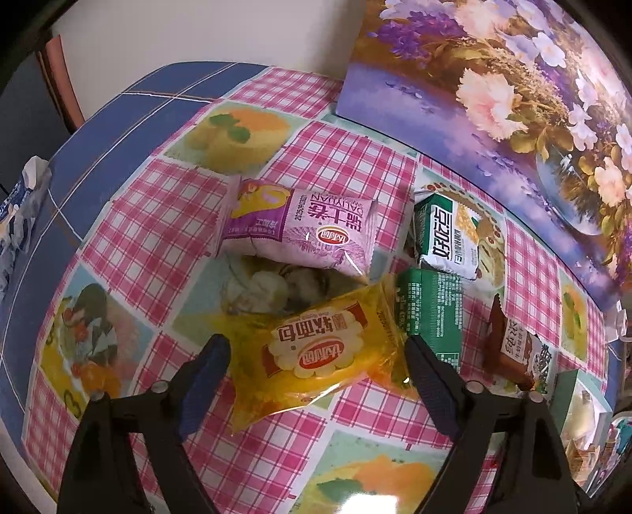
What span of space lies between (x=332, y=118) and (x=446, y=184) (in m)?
0.149

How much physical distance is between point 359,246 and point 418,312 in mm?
54

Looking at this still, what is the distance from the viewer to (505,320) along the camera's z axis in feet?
0.465

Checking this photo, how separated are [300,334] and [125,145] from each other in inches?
12.18

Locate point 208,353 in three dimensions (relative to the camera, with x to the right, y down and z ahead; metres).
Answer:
(-0.043, 0.033, 0.087)

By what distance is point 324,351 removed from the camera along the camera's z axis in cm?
11.2

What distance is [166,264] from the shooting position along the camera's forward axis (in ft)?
0.511

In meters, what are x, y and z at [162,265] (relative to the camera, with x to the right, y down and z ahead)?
(-0.113, -0.004, 0.155)

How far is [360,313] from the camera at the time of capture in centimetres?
12.5

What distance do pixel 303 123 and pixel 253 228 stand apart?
0.548ft

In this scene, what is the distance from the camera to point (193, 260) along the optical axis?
15.9 centimetres

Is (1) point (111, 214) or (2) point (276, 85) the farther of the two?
(2) point (276, 85)

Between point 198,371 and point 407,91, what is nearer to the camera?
point 198,371

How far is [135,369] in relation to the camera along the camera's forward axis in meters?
0.124

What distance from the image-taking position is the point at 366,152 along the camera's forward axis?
8.68 inches

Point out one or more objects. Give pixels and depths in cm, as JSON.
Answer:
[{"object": "checked tablecloth", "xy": [130, 222], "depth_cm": 16.4}, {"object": "yellow bread packet", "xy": [316, 348], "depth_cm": 11.3}]

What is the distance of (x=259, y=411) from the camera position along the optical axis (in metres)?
0.110

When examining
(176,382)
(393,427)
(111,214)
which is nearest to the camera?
(176,382)
